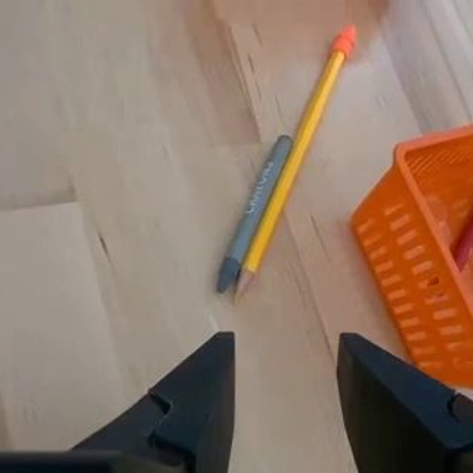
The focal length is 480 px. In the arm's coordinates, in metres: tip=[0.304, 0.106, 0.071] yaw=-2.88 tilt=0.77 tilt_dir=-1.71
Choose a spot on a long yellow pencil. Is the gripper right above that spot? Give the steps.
Long yellow pencil: at (343, 45)
Spot straight below the gripper: (193, 388)
Gap right in the image ≈ 0.077 m
Gap up in the image ≈ 0.193 m
Image right, in the arm's axes = (cos(yaw), sin(yaw)) = (cos(-2.88), sin(-2.88)) = (-0.966, -0.259)
Image up, in the arm's axes = (-sin(yaw), cos(yaw)) = (0.259, -0.966)
Move = gap right × image right + gap up × image up = 0.077 × (-0.966, -0.259) + 0.193 × (0.259, -0.966) = (-0.024, -0.206) m
Target = tip + move = (0.304, 0.106) + (-0.024, -0.206) = (0.280, -0.100) m
Distance to move = √((-0.024)² + (-0.206)²) = 0.207 m
Lined up (within 0.02 m)? 0.207 ≥ 0.02, so no
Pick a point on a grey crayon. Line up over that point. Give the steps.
Grey crayon: at (274, 164)
Spot straight below the gripper: (193, 388)
Gap right in the image ≈ 0.035 m
Gap up in the image ≈ 0.107 m
Image right, in the arm's axes = (cos(yaw), sin(yaw)) = (cos(-2.88), sin(-2.88)) = (-0.966, -0.259)
Image up, in the arm's axes = (-sin(yaw), cos(yaw)) = (0.259, -0.966)
Move = gap right × image right + gap up × image up = 0.035 × (-0.966, -0.259) + 0.107 × (0.259, -0.966) = (-0.006, -0.112) m
Target = tip + move = (0.304, 0.106) + (-0.006, -0.112) = (0.298, -0.006) m
Distance to move = √((-0.006)² + (-0.112)²) = 0.112 m
Lined up already (within 0.02 m)? 0.112 ≥ 0.02, so no
